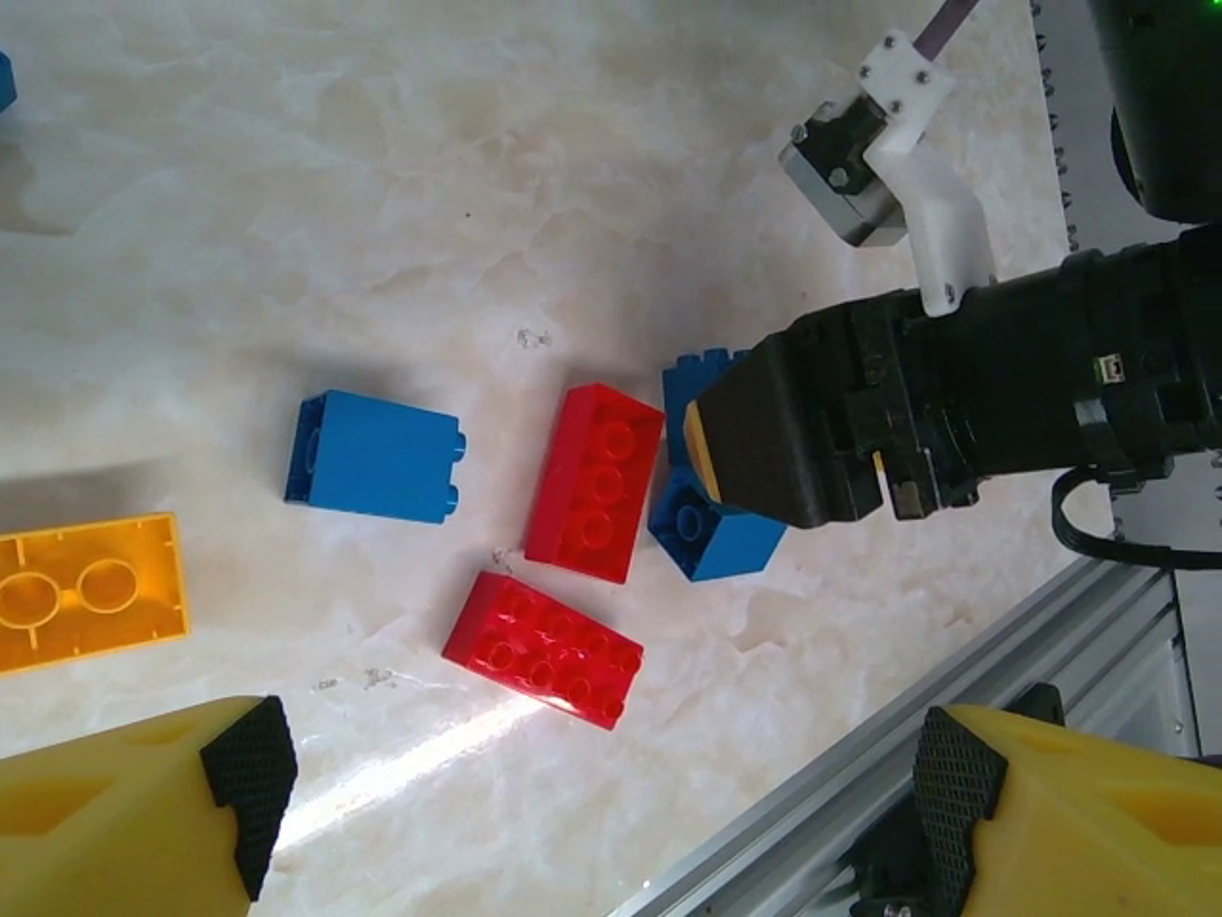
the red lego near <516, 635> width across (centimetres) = 3.1
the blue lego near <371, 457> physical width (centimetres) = 3.0
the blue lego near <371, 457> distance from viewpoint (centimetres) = 20.5
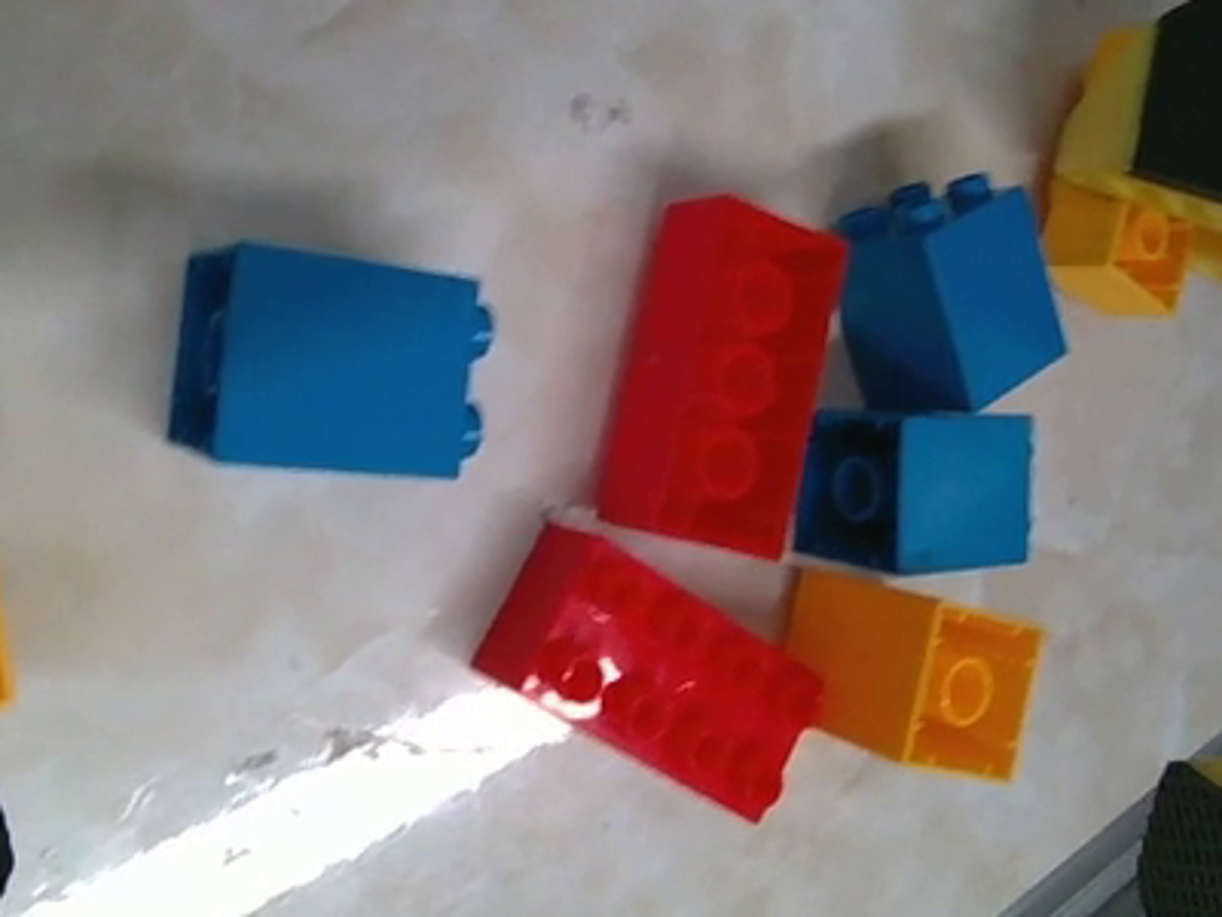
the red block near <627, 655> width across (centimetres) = 3.0
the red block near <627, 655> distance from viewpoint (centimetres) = 21.8
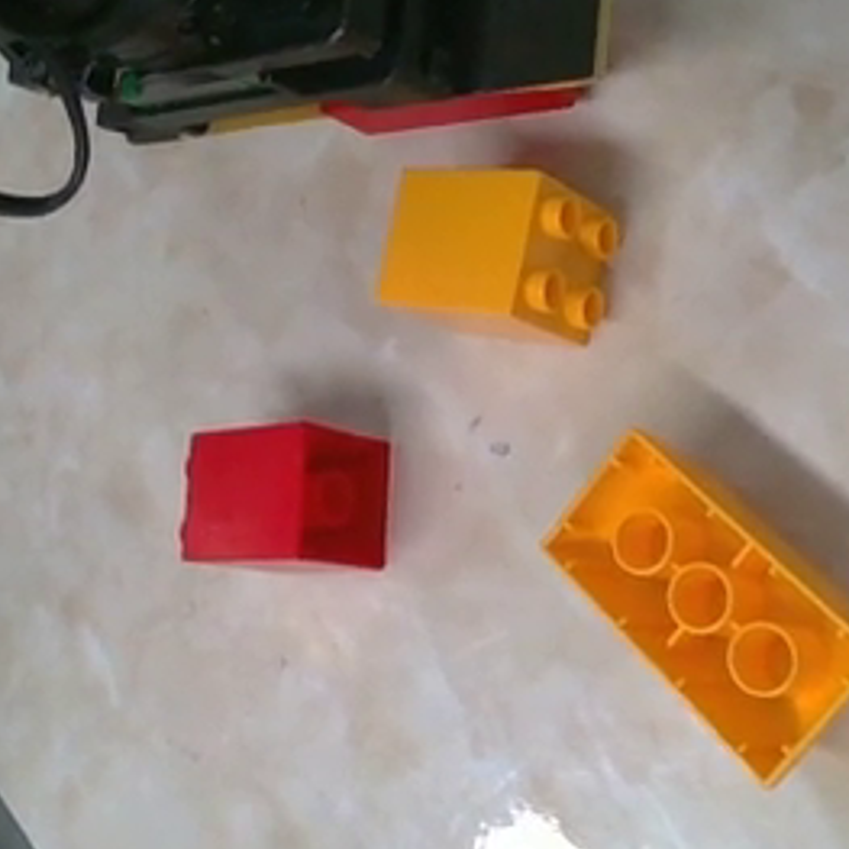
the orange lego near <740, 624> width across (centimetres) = 3.4
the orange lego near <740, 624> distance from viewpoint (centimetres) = 22.9
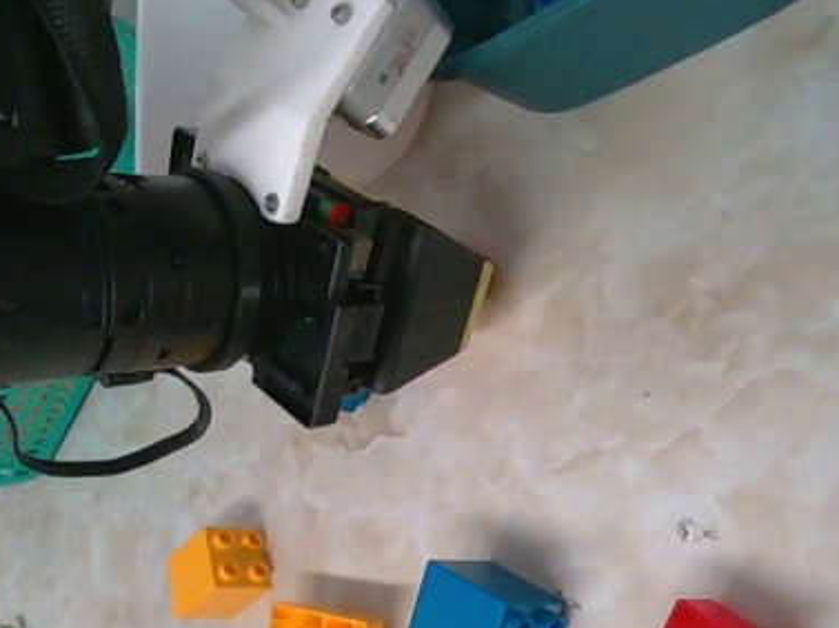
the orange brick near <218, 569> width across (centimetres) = 5.0
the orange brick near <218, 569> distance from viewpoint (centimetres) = 40.0
